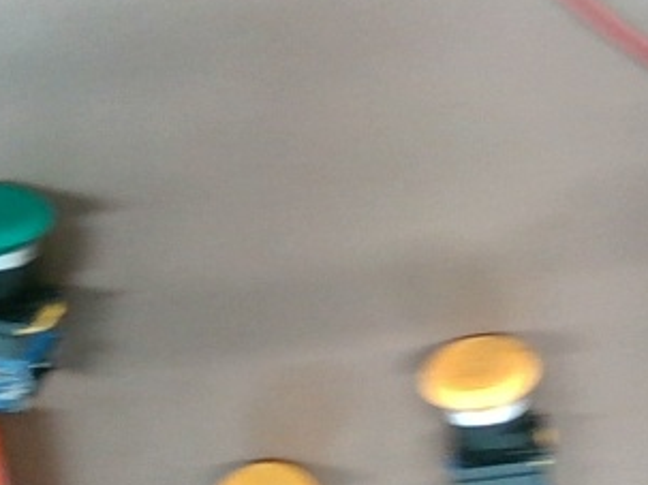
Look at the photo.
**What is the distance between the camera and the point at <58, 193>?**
31.1cm

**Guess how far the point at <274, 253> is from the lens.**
30.9cm

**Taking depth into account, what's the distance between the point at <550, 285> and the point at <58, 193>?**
18.2cm

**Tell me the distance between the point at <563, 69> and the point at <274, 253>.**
12.2cm

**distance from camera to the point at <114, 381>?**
34.3cm

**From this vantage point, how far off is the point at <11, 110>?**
30.0cm

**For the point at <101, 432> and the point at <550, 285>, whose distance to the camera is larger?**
the point at <101, 432>

